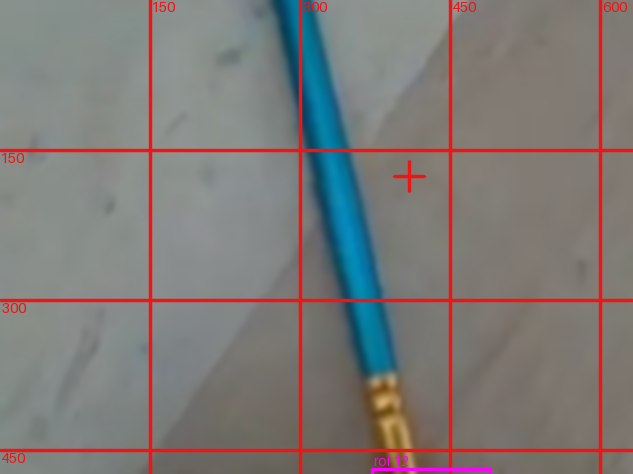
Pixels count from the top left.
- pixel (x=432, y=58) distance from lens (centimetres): 12
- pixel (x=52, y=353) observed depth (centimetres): 10
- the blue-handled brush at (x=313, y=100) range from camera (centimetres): 11
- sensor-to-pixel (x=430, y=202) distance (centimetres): 11
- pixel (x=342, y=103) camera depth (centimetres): 11
